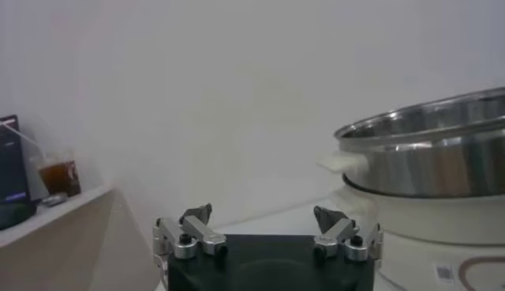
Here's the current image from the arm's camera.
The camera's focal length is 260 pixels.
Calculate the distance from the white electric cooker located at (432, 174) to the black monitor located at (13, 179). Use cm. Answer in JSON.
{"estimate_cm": 94.8}

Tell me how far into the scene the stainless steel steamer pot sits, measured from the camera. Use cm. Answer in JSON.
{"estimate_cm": 25.6}

